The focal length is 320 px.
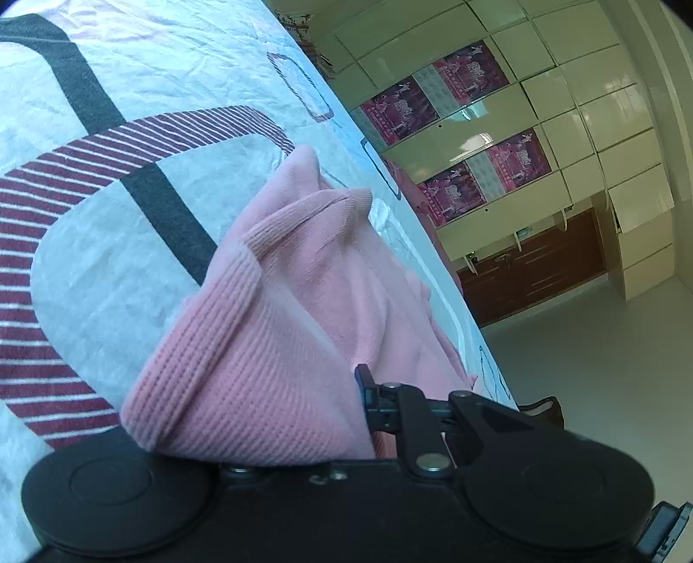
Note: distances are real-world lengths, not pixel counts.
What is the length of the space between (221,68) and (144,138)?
12.7 centimetres

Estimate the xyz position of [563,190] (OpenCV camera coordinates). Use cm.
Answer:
(180.2, -83.3, 203.1)

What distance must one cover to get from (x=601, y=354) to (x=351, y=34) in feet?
11.229

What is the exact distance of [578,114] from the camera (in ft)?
5.391

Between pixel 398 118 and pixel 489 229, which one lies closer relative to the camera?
pixel 398 118

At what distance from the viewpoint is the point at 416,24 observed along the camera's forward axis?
1621mm

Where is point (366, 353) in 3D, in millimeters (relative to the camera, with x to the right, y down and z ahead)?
(14, 31, 163)

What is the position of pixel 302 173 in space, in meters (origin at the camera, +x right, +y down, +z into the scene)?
(-0.023, -0.078, 0.196)

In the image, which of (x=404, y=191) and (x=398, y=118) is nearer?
(x=404, y=191)

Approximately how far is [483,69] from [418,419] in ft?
8.237

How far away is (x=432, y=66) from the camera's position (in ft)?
5.904

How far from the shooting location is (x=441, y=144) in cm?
212.2

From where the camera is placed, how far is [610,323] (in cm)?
236.9

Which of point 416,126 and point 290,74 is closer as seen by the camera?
point 290,74

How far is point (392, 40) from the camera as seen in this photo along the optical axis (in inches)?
68.25

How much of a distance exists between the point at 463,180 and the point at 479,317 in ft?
5.928

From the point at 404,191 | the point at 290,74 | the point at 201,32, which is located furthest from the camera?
the point at 404,191

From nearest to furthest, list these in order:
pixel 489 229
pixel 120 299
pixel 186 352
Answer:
pixel 186 352 < pixel 120 299 < pixel 489 229

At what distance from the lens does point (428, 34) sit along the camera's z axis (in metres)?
1.649

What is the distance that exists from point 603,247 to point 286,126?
3699mm

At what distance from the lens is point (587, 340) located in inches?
97.19

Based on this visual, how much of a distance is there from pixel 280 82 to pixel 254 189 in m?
0.183

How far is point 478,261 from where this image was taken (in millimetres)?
3047
